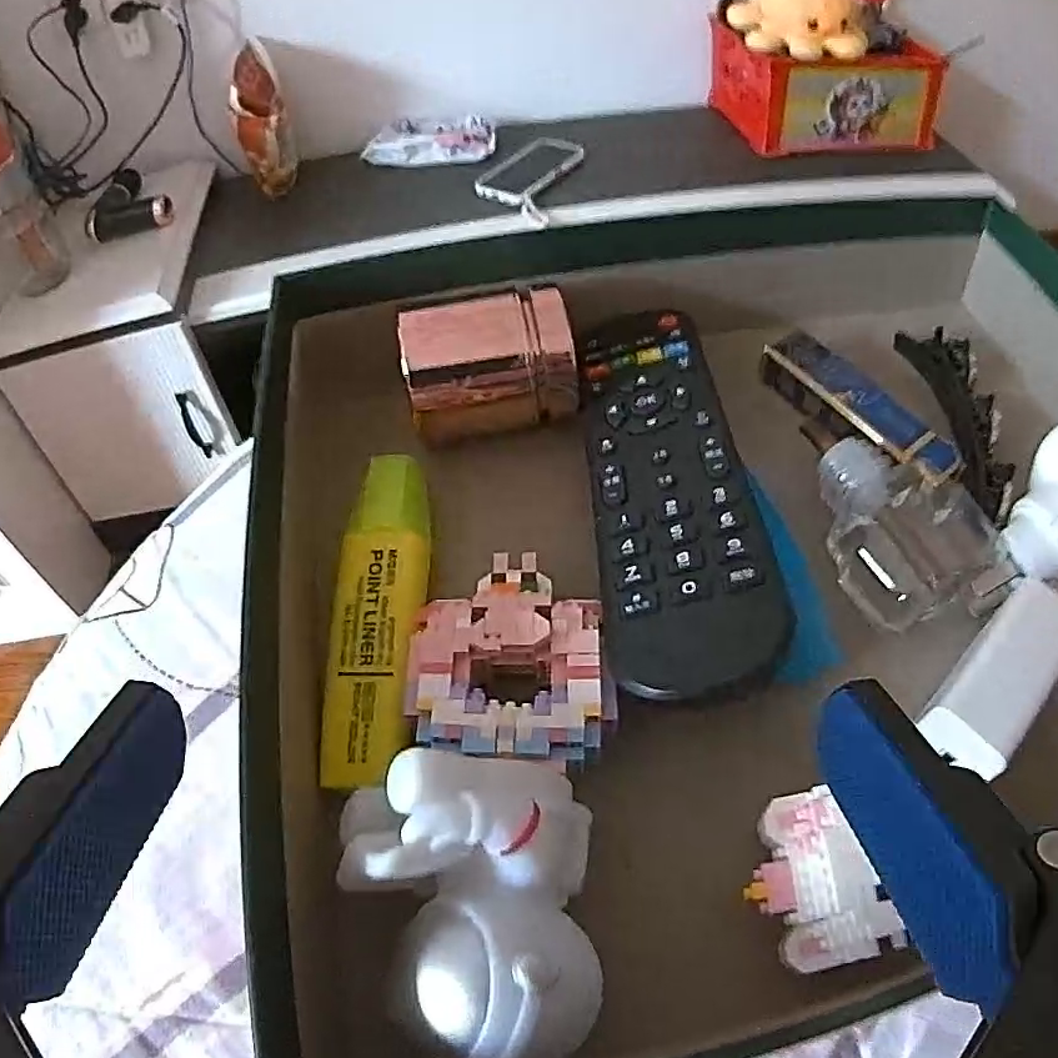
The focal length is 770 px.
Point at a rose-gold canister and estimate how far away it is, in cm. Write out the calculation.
Location: (490, 376)
Edges: (403, 378), (575, 349)
Apparent span = √((575 - 403)² + (378 - 349)²) = 174 px
Actual span ≈ 5.1 cm
Depth = focal length × actual span / apparent span = 770 × 5.1 / 174 = 22.6 cm
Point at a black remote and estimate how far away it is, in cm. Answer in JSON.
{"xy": [671, 507], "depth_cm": 19.4}
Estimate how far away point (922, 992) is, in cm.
9.5
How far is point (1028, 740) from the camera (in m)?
0.164
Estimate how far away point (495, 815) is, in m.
0.134
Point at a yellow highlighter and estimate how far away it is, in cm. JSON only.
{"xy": [377, 632], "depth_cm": 19.7}
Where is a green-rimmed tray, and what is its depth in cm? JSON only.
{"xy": [261, 645], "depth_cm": 16.0}
